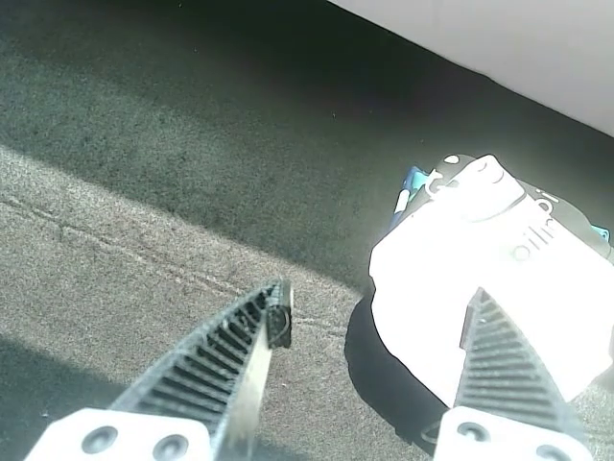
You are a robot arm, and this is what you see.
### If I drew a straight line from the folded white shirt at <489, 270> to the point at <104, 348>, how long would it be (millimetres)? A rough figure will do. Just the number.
287

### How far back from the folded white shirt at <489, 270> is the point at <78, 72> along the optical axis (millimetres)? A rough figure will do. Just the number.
78

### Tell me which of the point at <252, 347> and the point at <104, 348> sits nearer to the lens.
point at <252, 347>

